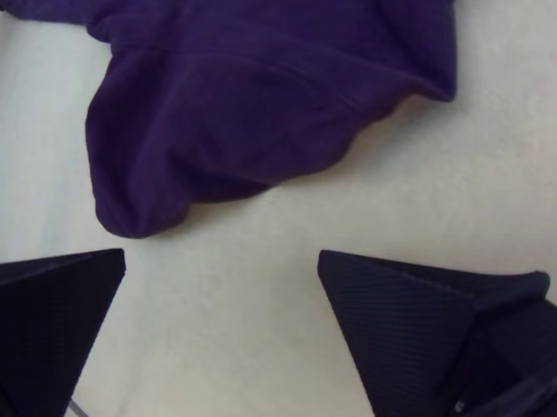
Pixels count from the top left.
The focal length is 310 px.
- Report the depth value at the point at (277, 57). (in centimeters) Tell me briefly.
- 12.9 cm or so.
- If you measured straight from the point at (54, 275) to the point at (330, 371) with a ruler, what would you get (centimeters)? Tell me briefly.
- Best guess: 14.5 cm.
- Roughly how far is the point at (330, 220) from the point at (277, 57) in the actual scene (centimeters)? Tell me briefly.
- About 8.1 cm apart.
- How far apart, point to point, are the point at (105, 150) and the point at (277, 58) (centimeters)? Tell me briefly.
- Roughly 10.9 cm in a straight line.
- Do you think the point at (277, 58) or the point at (330, 220) is closer to the camera? Tell me briefly.
- The point at (277, 58).
- I want to know how far the point at (330, 371) is from the camera. (in centimeters) Tell me briefly.
- Its depth is about 15.3 cm.
- How far away from the viewer does the point at (377, 292) sit (centimeters)? Tell me briefly.
- The point at (377, 292) sits about 7.8 cm away.
